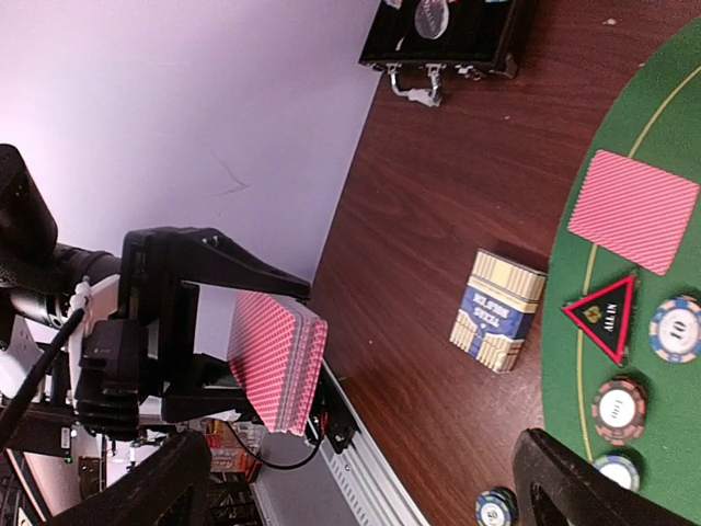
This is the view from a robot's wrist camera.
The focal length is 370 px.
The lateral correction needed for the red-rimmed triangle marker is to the right.
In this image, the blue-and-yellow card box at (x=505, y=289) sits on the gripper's right.
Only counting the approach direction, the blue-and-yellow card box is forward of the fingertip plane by 0.194 m.
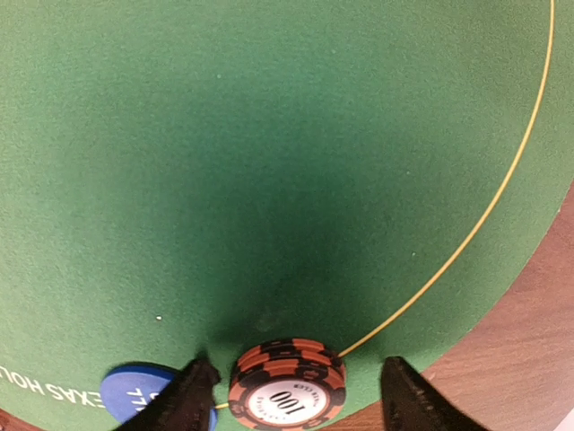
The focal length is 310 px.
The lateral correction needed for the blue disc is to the left.
